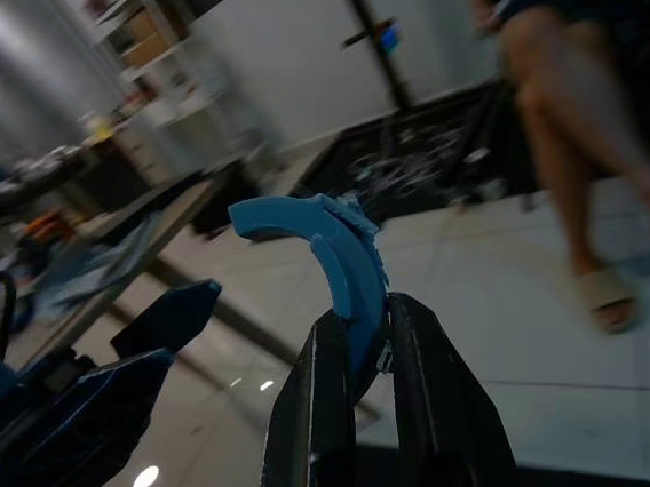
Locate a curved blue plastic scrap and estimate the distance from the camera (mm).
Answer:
(333,254), 107 mm

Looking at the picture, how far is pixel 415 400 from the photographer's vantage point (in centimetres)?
7.3

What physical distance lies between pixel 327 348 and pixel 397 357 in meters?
0.013

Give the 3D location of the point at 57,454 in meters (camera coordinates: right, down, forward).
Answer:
(-0.103, 0.081, 0.181)

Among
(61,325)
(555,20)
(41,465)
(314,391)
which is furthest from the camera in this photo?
(555,20)

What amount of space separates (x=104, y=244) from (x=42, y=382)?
25.29 inches

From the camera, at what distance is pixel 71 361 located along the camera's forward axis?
22.4cm

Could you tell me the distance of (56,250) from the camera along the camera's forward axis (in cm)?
84.8

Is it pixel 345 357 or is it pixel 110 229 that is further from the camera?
pixel 110 229

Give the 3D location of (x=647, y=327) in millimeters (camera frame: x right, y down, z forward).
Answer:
(644, 168, 922)

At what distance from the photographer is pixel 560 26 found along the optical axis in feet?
2.947

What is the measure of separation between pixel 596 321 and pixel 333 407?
1.067 metres

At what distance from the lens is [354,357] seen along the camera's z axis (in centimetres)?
9.7

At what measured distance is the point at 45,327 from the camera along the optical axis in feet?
2.221

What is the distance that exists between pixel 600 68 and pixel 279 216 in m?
0.971

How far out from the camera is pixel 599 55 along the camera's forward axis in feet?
2.950

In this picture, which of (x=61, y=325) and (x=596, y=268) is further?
(x=596, y=268)

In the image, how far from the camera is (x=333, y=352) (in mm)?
83
